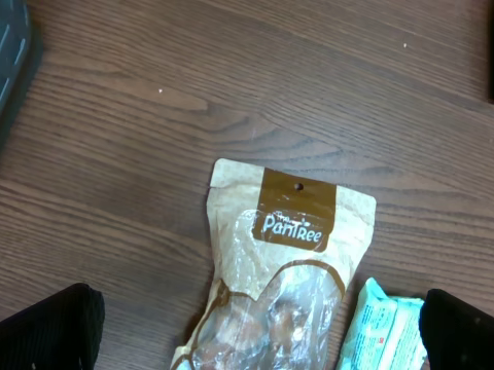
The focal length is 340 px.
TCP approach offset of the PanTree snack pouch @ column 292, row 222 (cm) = 17.1
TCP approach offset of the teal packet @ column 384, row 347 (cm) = 12.7
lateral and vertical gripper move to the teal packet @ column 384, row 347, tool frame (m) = right by 0.110 and down by 0.182
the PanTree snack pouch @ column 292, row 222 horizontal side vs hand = right
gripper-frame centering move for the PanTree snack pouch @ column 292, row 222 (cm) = right by 3.0 and down by 8.1
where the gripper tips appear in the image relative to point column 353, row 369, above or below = above
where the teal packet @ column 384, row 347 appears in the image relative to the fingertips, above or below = below
